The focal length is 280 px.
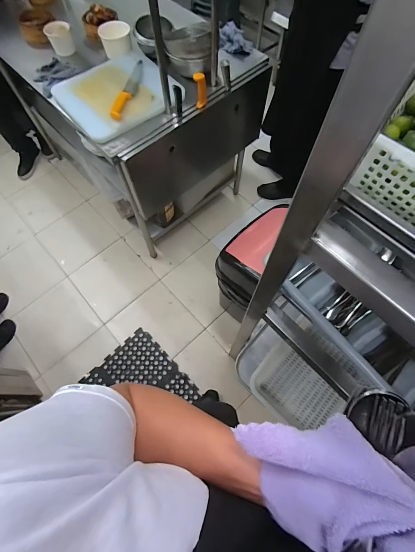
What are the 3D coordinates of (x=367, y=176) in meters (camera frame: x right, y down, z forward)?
(0.179, -0.112, 0.308)

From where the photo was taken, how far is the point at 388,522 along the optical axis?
216 millimetres

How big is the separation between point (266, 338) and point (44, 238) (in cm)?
160.2

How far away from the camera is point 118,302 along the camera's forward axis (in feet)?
5.39

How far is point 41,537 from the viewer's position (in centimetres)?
13.9

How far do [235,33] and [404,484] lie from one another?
1.46 meters

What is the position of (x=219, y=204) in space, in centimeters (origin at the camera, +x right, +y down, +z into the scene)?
(8.4, -48.2, 185.9)

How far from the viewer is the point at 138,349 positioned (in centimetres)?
148.6

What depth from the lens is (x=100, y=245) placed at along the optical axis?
172.7 centimetres

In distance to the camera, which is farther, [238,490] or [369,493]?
[238,490]

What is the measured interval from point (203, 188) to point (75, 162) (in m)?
0.88

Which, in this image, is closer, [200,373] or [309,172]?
[309,172]

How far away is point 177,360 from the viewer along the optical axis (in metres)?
1.45

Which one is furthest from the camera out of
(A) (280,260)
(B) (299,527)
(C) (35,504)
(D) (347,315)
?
(D) (347,315)

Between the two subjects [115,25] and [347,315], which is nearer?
[347,315]

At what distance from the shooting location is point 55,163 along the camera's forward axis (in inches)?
81.23

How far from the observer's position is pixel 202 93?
3.160ft

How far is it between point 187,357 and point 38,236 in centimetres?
127.1

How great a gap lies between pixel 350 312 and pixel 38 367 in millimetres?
1588

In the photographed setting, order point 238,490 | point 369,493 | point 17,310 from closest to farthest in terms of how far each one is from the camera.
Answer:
1. point 369,493
2. point 238,490
3. point 17,310

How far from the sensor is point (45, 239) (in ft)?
5.90

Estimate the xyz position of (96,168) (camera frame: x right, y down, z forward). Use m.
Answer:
(-0.561, -0.544, 1.388)

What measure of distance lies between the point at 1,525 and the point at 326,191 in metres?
0.32
